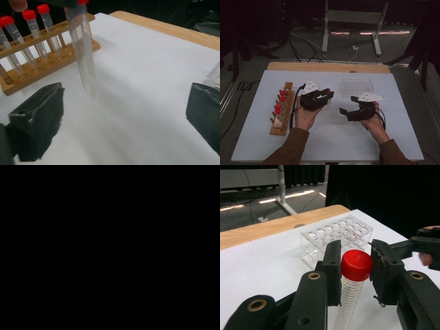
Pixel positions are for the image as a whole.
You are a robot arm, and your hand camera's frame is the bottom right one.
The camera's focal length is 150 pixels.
From the red-capped tube at pixel (355, 268) to pixel (394, 245) it is 12.2 cm.
Measured point to point, pixel (384, 182) and pixel (222, 208) are 157.9 cm apart.
The depth of the red-capped tube at pixel (355, 268) is 8.9 cm.
The estimated depth of pixel (266, 218) from the camera is 157.6 cm.
Depth-wise, pixel (222, 208) exceeds pixel (274, 272) by 128.3 cm.
